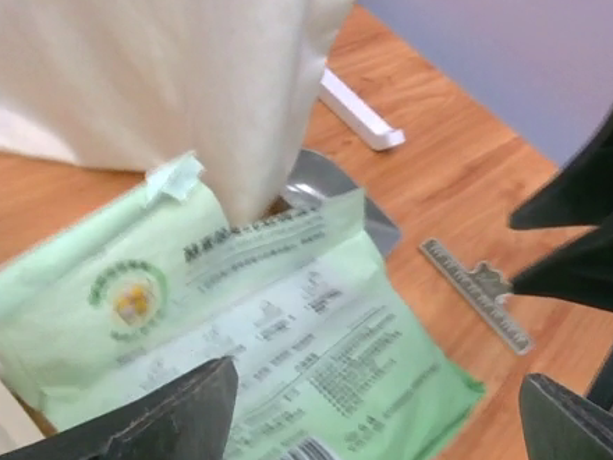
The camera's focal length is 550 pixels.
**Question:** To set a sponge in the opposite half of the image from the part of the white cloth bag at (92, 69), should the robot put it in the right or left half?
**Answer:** right

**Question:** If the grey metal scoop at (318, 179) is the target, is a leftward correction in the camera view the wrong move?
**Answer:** no

